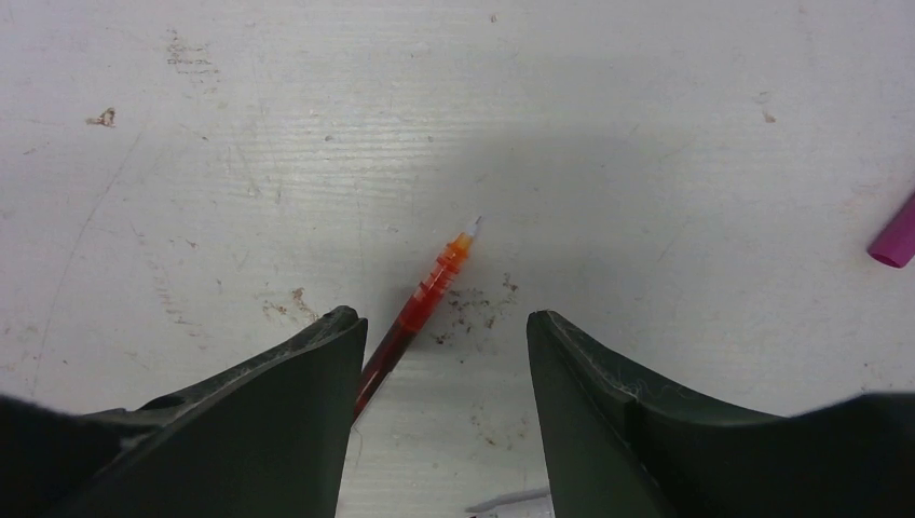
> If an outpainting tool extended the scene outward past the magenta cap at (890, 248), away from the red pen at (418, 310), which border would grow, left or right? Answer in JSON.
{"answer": "right"}
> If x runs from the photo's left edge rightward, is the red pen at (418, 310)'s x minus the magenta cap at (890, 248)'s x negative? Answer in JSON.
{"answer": "yes"}
